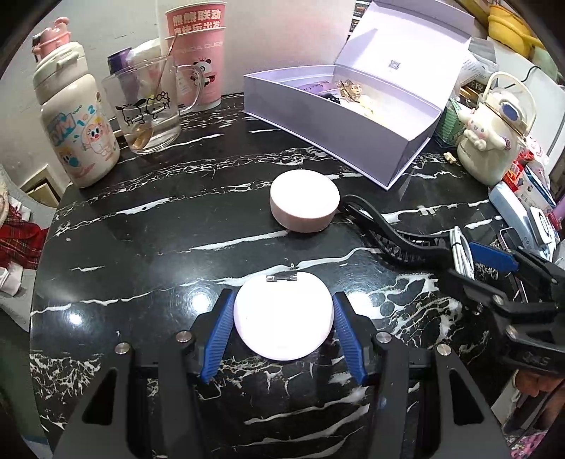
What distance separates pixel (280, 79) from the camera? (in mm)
264 mm
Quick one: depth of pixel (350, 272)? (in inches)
5.5 in
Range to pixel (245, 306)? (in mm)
112 mm
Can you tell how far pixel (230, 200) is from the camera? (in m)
0.172 m
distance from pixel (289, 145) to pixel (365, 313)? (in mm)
182 mm
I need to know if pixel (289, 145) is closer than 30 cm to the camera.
yes
